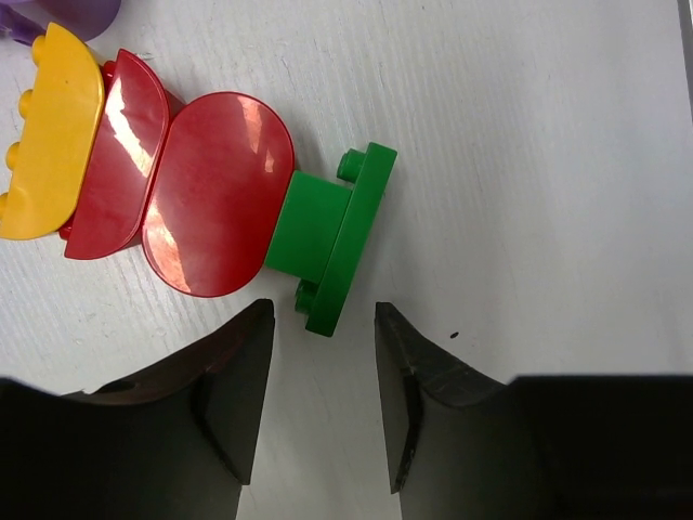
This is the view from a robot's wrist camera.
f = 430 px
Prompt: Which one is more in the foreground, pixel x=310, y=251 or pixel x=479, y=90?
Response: pixel x=310, y=251

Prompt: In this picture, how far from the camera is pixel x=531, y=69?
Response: approximately 16.4 cm

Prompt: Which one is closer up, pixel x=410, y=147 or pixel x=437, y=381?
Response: pixel x=437, y=381

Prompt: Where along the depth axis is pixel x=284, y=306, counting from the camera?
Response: approximately 16.8 cm

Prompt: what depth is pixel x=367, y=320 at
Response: approximately 17.3 cm

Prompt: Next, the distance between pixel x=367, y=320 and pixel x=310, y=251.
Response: approximately 5.0 cm

